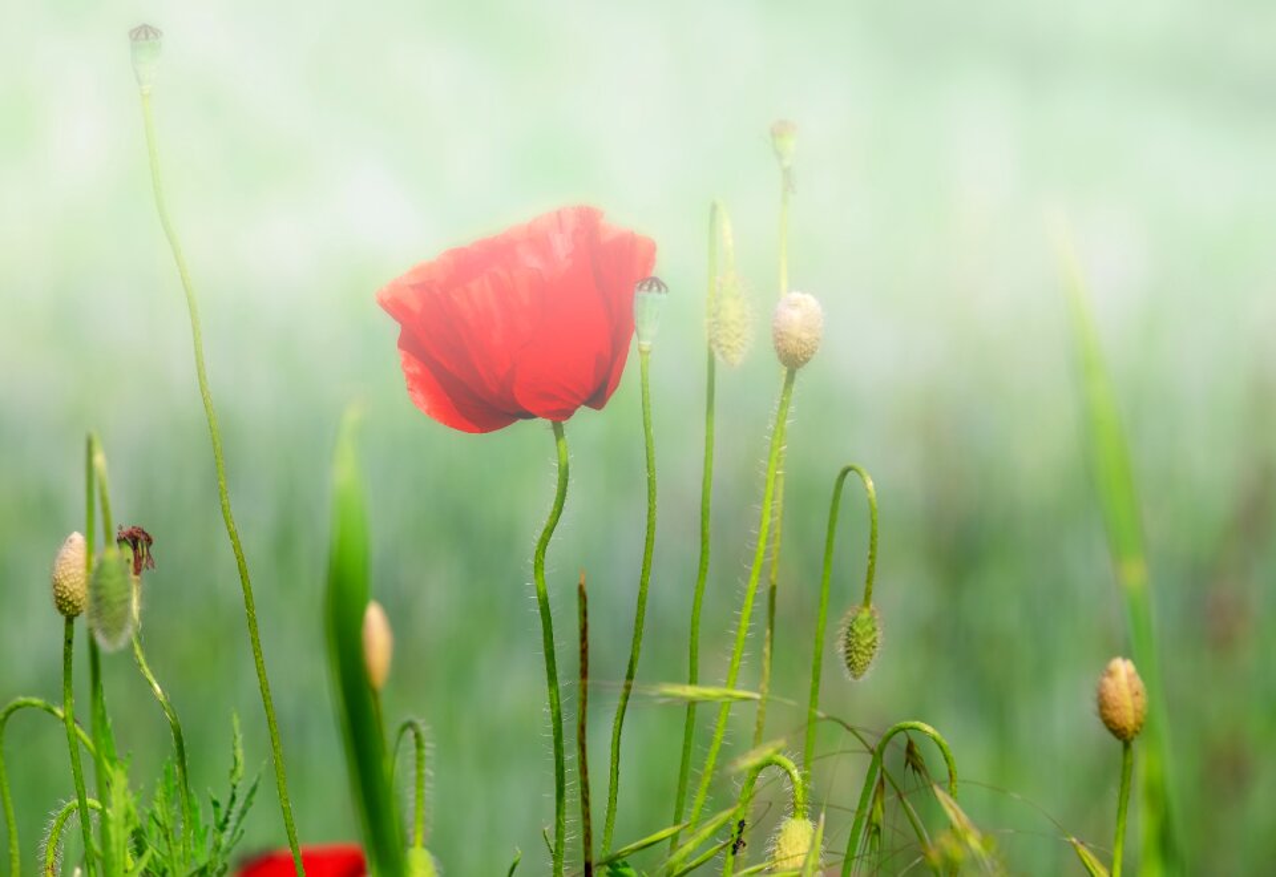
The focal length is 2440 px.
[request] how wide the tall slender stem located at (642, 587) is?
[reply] 0.2 centimetres.
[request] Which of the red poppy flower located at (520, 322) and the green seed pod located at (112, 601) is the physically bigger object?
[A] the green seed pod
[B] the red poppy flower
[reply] [B]
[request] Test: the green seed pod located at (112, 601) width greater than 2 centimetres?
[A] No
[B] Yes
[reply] [A]
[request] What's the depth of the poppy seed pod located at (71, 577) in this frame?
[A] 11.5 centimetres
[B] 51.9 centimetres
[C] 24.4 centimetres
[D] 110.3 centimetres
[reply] [B]
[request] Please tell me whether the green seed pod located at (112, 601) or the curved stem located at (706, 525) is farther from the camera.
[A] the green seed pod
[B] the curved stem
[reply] [B]
